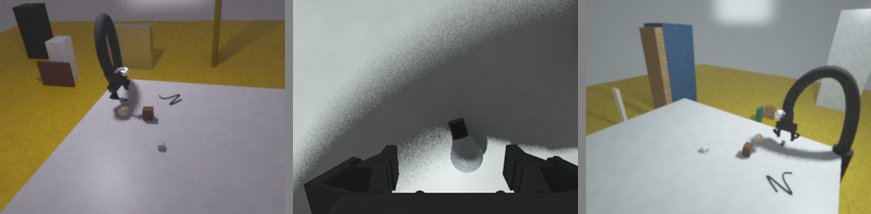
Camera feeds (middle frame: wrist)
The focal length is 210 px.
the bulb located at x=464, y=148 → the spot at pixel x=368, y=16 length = 142mm
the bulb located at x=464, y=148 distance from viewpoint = 158mm
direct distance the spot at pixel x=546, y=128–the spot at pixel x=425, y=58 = 111mm
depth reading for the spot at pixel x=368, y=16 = 187mm
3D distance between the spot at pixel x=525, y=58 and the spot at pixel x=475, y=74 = 39mm
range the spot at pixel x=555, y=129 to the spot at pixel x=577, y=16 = 82mm
